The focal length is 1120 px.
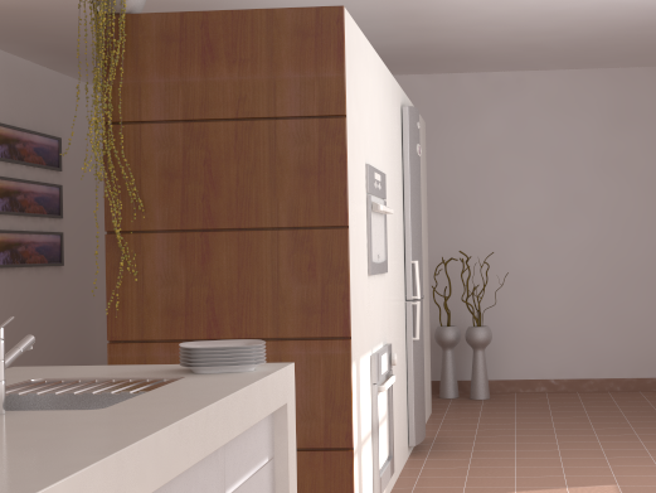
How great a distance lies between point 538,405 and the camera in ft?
25.7

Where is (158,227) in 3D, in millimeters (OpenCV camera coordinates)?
(-615, -69, 4157)

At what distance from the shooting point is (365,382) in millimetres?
4410

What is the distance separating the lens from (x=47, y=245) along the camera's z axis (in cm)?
824

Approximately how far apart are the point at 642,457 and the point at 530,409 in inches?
75.4

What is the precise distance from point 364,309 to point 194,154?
35.5 inches

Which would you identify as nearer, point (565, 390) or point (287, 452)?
point (287, 452)

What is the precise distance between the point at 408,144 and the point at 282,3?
107cm

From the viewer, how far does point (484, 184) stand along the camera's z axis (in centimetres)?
864

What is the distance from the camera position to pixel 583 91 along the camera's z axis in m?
8.51

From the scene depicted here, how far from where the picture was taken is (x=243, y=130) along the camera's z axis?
4108 millimetres

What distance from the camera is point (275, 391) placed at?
293cm

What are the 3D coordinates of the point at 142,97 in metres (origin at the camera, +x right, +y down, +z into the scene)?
(-0.67, -0.54, 4.17)

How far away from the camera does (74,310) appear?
8.73 meters

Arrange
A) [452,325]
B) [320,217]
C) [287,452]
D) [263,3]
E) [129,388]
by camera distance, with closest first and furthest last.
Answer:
1. [129,388]
2. [287,452]
3. [320,217]
4. [263,3]
5. [452,325]

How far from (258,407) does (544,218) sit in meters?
6.12

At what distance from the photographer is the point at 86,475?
1.67 meters

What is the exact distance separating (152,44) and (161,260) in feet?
2.59

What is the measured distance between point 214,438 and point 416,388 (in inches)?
149

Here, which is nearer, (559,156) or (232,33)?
(232,33)

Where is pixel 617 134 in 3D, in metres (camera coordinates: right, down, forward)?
(2.24, -0.87, 8.46)

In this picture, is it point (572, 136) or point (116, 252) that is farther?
point (572, 136)

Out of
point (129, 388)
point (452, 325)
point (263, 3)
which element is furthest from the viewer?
point (452, 325)
